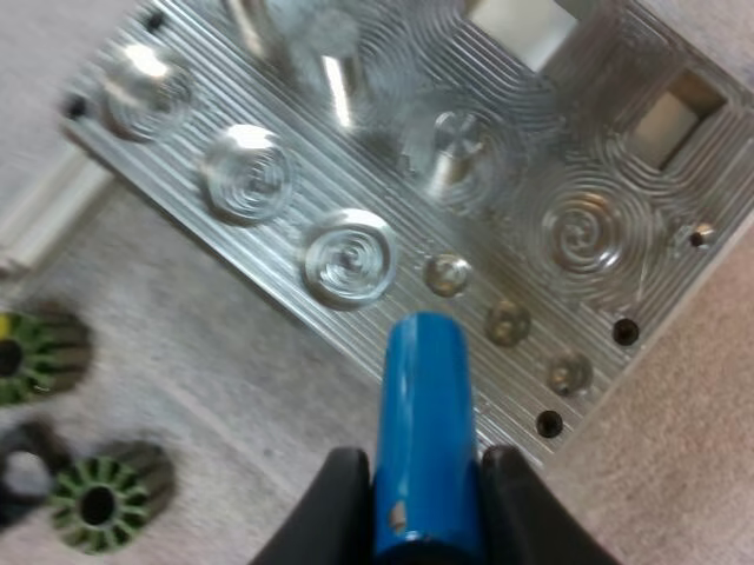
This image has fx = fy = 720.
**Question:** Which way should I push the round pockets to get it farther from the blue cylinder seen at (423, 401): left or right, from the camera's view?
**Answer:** left

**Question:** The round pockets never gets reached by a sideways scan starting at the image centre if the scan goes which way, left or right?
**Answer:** right

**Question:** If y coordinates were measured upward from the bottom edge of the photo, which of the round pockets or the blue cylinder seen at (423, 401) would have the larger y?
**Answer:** the round pockets

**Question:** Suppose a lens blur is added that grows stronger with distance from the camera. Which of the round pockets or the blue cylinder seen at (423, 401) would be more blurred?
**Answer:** the round pockets

